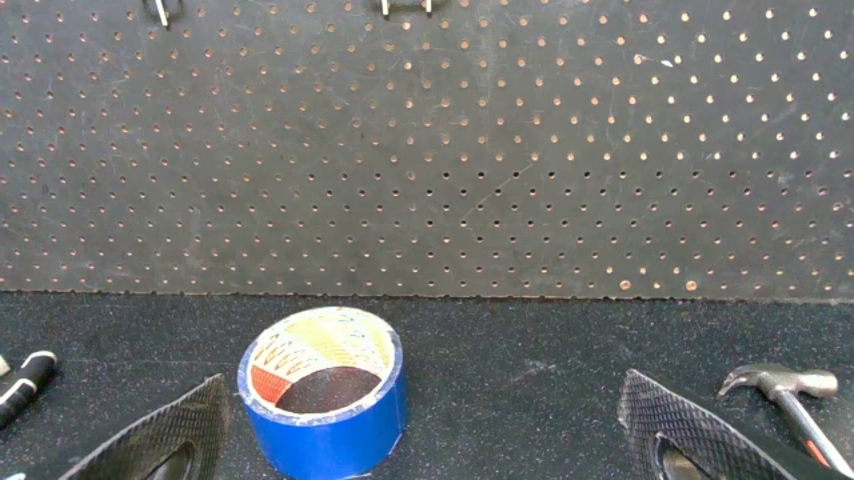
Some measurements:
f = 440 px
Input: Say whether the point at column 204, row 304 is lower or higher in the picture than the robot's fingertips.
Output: Higher.
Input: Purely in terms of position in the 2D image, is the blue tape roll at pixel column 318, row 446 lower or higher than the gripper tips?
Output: Lower.
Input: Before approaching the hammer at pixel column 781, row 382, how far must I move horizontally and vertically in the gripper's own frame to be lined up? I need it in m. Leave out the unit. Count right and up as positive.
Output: +0.211, -0.122
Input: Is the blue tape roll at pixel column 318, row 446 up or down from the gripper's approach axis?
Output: down
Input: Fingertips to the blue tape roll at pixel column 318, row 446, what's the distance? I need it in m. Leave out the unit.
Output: 0.148
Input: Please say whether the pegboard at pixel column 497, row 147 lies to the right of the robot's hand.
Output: Yes.
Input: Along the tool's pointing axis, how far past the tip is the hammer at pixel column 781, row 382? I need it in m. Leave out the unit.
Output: 0.120
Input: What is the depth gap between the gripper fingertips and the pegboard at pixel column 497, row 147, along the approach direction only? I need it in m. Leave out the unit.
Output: 0.241
